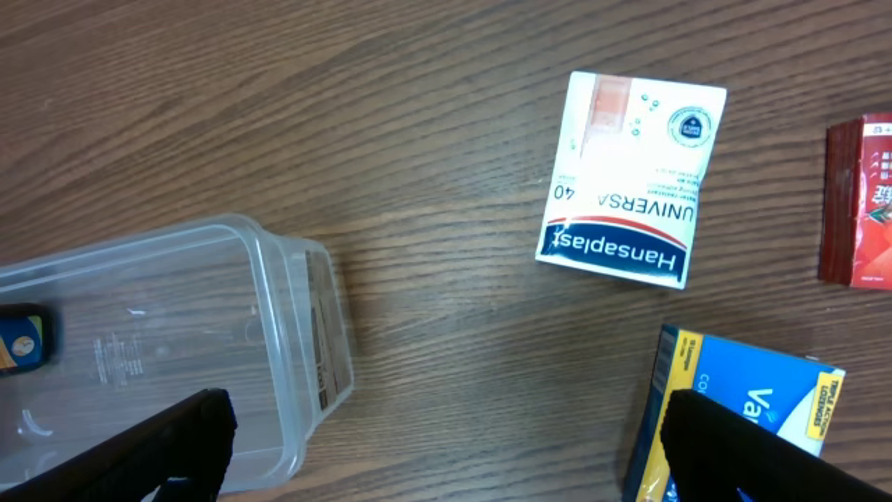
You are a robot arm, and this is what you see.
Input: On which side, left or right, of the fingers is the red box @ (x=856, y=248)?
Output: right
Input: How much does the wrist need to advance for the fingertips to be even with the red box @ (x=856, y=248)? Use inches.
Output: 5.4 inches
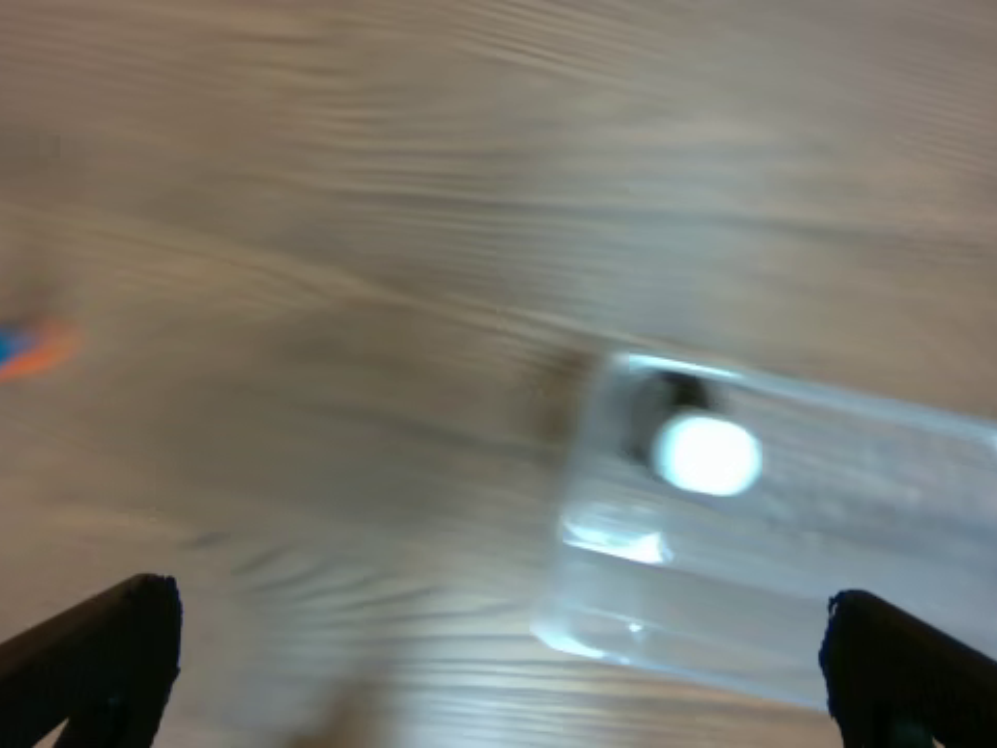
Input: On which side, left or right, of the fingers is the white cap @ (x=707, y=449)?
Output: right
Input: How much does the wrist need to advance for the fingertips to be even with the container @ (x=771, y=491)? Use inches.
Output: 9.3 inches
